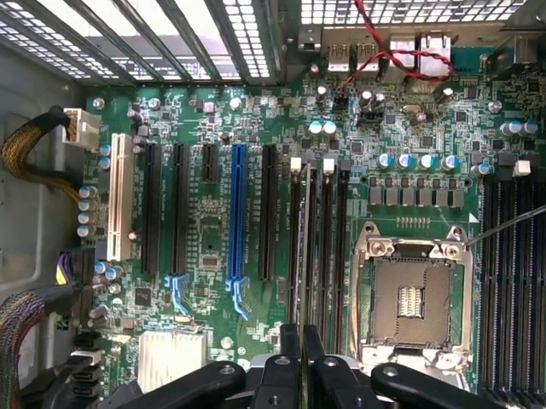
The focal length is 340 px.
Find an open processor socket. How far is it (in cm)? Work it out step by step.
Pixel: (414, 298)
Edges: (369, 304), (471, 306)
Span in the image = √((471 - 369)² + (306 - 304)²) = 102 px
Real span ≈ 6.5 cm
Depth = focal length × real span / span in the image = 340 × 6.5 / 102 = 21.7 cm
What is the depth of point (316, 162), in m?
0.209
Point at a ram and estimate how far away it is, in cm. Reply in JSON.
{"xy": [301, 247], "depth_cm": 22.3}
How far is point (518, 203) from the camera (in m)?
0.212
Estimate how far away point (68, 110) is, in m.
0.217
